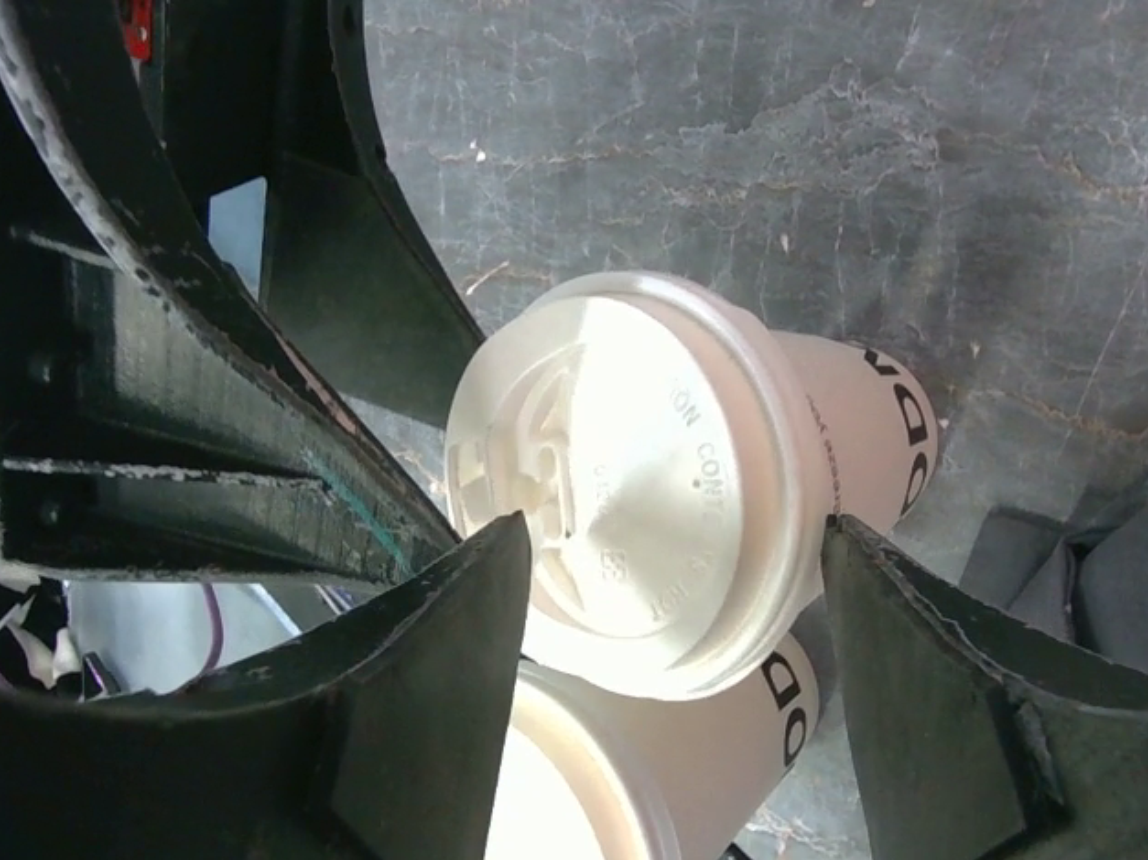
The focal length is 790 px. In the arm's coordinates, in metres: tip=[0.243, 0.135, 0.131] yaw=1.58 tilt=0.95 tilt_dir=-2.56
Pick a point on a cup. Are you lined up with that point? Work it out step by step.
Cup: pixel (672, 429)
Where the gripper would land, going straight down: (674, 530)
Error right in the picture ≈ 0.001 m
Error up in the picture ≈ 0.020 m
Picture right, in the arm's axes = (cos(yaw), sin(yaw)) = (cos(1.58), sin(1.58)) = (-0.009, 1.000)
Picture up, in the arm's axes = (-sin(yaw), cos(yaw)) = (-1.000, -0.009)
Move = error right × picture right + error up × picture up = 0.001 × (-0.009, 1.000) + 0.020 × (-1.000, -0.009) = (-0.020, 0.001) m
Target = tip + move = (0.243, 0.135) + (-0.020, 0.001) = (0.223, 0.136) m
Length of the move = √((-0.020)² + 0.001²) = 0.02002 m
Lined up (within 0.02 m)? 0.02002 ≥ 0.02, so no
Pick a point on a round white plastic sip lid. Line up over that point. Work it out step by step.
Round white plastic sip lid: pixel (581, 824)
Where the gripper would land, going straight down: (674, 530)
Error right in the picture ≈ -0.035 m
Error up in the picture ≈ -0.078 m
Picture right, in the arm's axes = (cos(yaw), sin(yaw)) = (cos(1.58), sin(1.58)) = (-0.009, 1.000)
Picture up, in the arm's axes = (-sin(yaw), cos(yaw)) = (-1.000, -0.009)
Move = error right × picture right + error up × picture up = -0.035 × (-0.009, 1.000) + (-0.078) × (-1.000, -0.009) = (0.078, -0.034) m
Target = tip + move = (0.243, 0.135) + (0.078, -0.034) = (0.321, 0.101) m
Length of the move = √(0.078² + (-0.034)²) = 0.085 m
Lined up before the move (within 0.02 m)? 0.085 ≥ 0.02, so no
